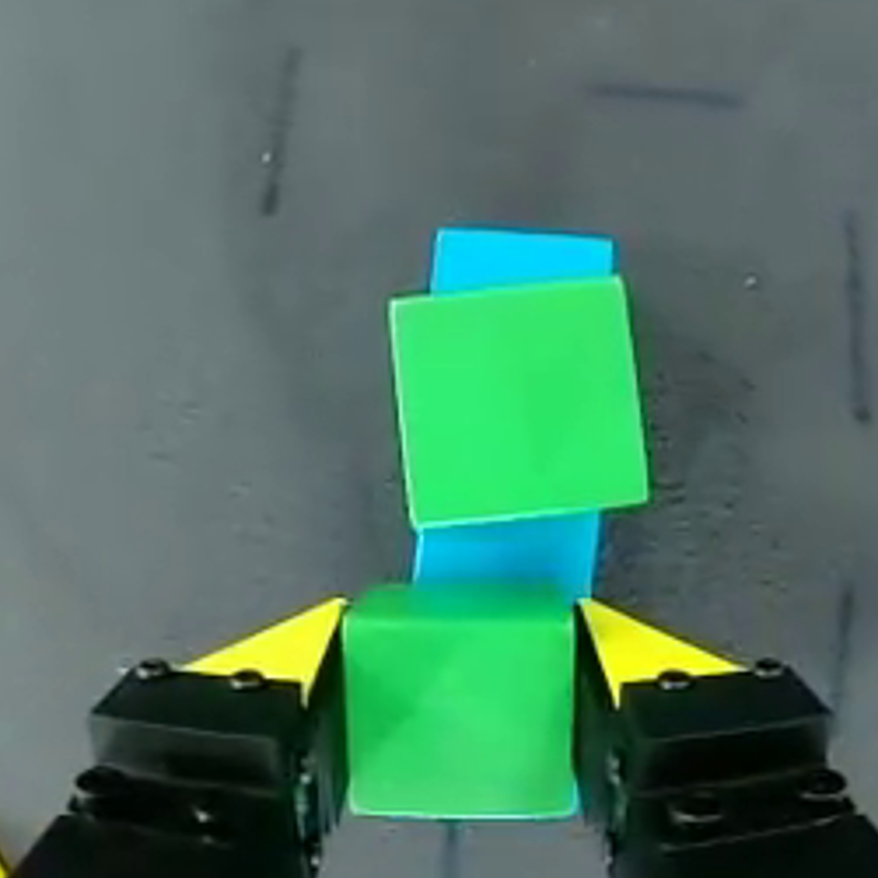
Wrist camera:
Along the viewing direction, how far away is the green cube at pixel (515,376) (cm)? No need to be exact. 9 centimetres
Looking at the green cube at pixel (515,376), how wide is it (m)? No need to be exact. 0.03 metres
